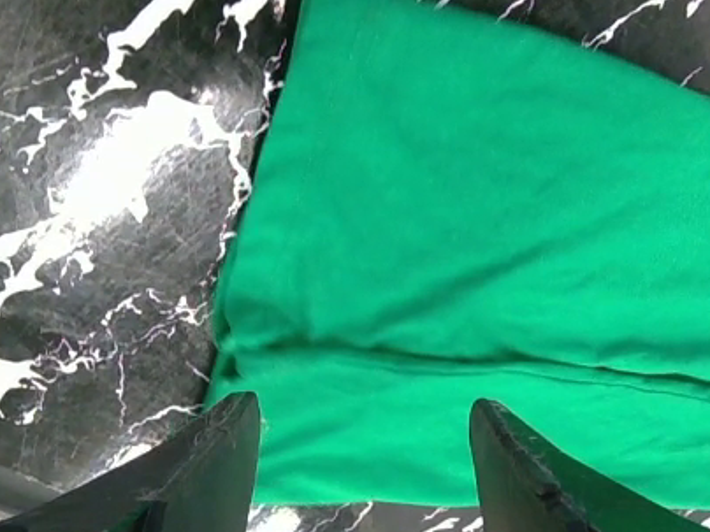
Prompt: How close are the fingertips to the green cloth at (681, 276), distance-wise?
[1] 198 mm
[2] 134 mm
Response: 1

